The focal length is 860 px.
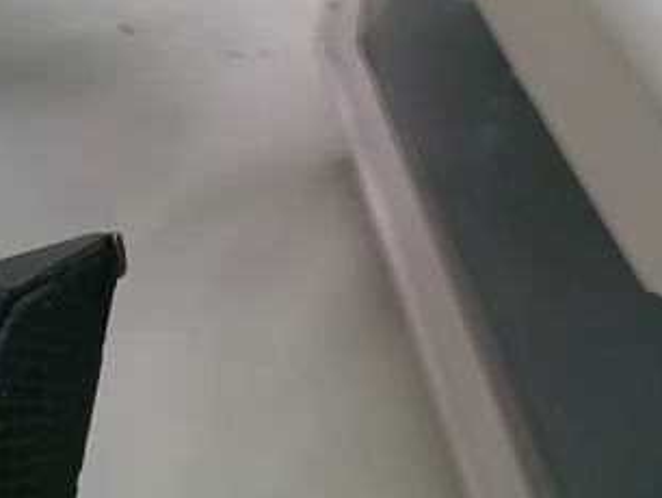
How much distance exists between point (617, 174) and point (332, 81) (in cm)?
17.0

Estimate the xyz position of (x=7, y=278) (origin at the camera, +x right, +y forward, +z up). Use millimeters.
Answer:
(-29, 80, -3)

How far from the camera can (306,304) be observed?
9.18 inches

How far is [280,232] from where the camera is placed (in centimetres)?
24.9

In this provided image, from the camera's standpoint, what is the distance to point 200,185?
0.843 feet

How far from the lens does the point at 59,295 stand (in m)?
0.08

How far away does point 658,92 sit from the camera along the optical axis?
80mm

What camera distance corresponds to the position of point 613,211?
9.4 cm

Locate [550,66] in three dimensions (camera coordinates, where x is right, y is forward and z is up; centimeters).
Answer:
(2.7, 10.1, 2.2)

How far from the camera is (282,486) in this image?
0.650ft

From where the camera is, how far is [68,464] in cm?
8.6

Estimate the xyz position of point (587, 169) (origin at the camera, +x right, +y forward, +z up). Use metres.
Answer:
(0.030, 0.098, 0.009)

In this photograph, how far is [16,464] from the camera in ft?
0.24

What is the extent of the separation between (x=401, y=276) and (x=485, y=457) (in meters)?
0.05
